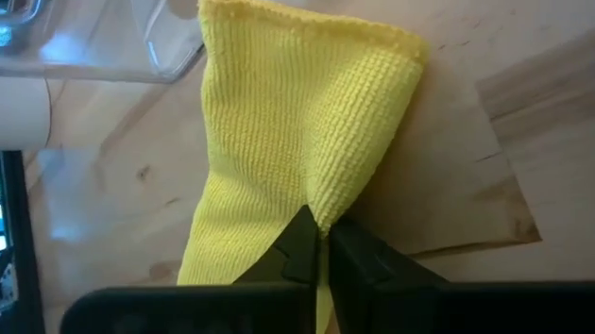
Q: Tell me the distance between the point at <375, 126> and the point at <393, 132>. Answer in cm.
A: 0.7 cm
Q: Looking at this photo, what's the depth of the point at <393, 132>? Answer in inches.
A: 3.6 in
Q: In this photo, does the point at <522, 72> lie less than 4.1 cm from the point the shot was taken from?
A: no
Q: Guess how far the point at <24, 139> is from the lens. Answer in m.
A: 0.337 m
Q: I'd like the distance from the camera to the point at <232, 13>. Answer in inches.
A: 4.1 in
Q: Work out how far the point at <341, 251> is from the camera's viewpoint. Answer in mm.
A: 79 mm
